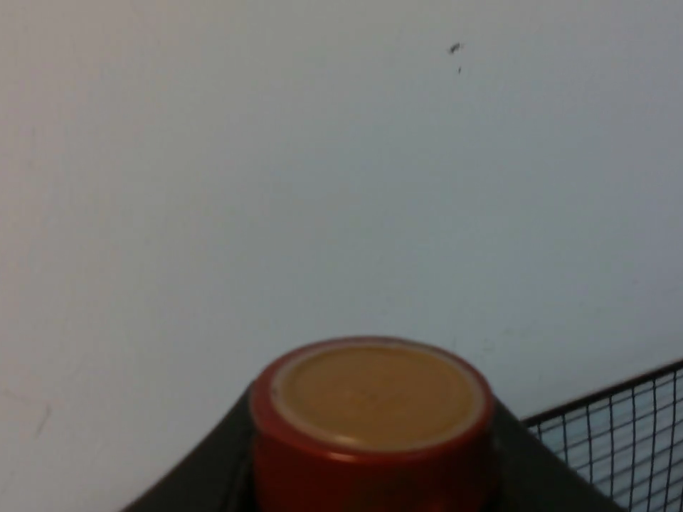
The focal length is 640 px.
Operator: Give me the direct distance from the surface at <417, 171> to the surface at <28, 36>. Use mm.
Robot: 135
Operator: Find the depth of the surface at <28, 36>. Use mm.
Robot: 181
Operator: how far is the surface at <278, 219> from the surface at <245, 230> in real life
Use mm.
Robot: 12
